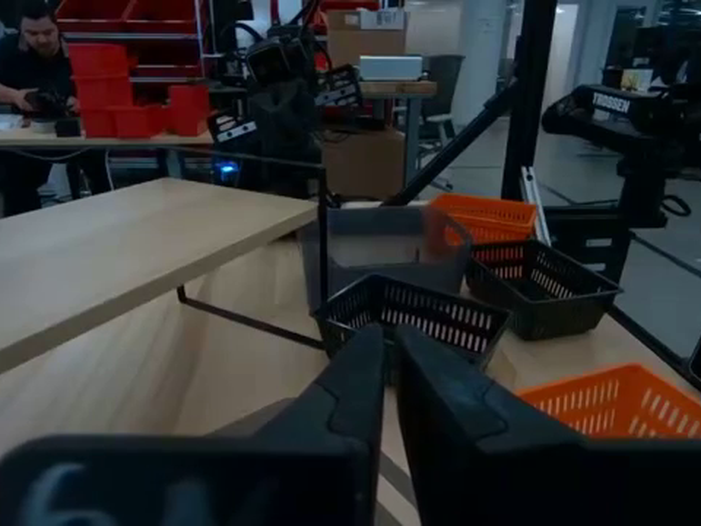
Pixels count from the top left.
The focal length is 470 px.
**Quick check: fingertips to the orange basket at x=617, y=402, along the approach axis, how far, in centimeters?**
20.0 cm.

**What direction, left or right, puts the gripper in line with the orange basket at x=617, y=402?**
Right.

